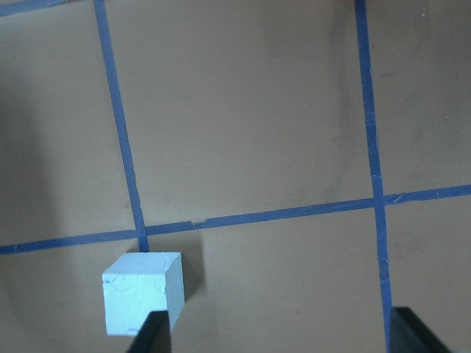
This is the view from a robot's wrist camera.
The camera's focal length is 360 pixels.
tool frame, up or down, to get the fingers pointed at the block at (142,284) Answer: down
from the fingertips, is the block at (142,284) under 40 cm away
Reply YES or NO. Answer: YES
